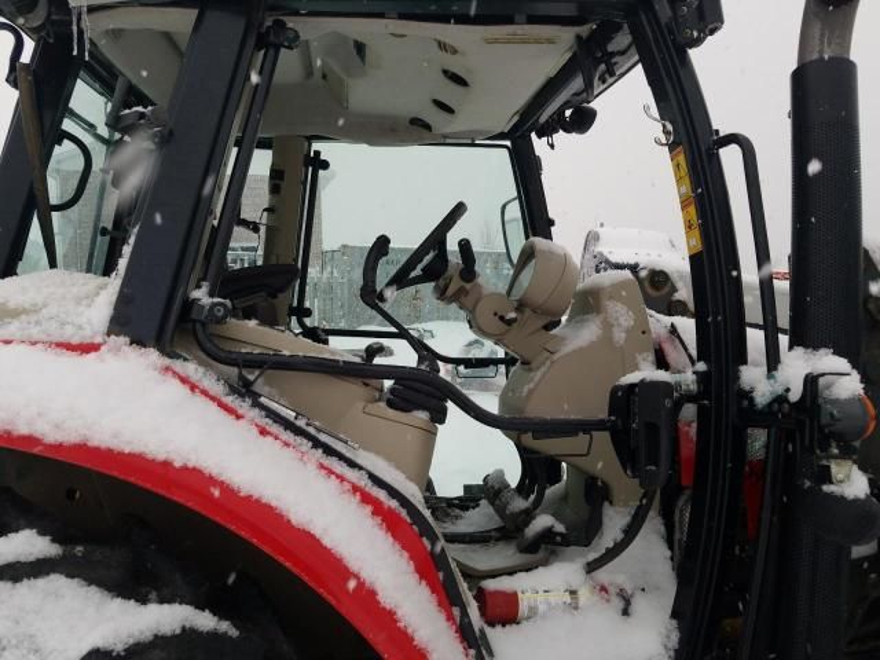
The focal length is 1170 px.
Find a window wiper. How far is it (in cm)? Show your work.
Position in the image: (35, 158)
Edge pixels: (21, 62), (51, 266)
Apparent size = √((51 − 21)² + (266 − 62)²) = 206 px
True size ≈ 49.2 cm
Depth = focal length × true size ÷ apparent size = 1170 × 49.2 ÷ 206 = 279.4 cm
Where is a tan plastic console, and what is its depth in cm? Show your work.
Position in the image: (563, 351)
Edge pixels: (521, 252), (629, 502)
Apparent size = √((629 − 521)² + (502 − 252)²) = 272 px
True size ≈ 76.4 cm
Depth = focal length × true size ÷ apparent size = 1170 × 76.4 ÷ 272 = 328.6 cm
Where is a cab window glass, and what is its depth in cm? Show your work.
Position in the image: (407, 220)
Edge pixels: (385, 149), (473, 481)
Apparent size = √((473 − 385)² + (481 − 149)²) = 343 px
True size ≈ 129.2 cm
Depth = focal length × true size ÷ apparent size = 1170 × 129.2 ÷ 343 = 440.7 cm
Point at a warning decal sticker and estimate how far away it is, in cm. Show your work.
Position in the image: (686, 202)
Edge pixels: (678, 147), (696, 253)
Apparent size = √((696 − 678)² + (253 − 147)²) = 108 px
True size ≈ 25.3 cm
Depth = focal length × true size ÷ apparent size = 1170 × 25.3 ÷ 108 = 274.1 cm
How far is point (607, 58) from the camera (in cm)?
288.4
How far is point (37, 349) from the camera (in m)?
2.364
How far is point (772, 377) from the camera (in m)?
2.617
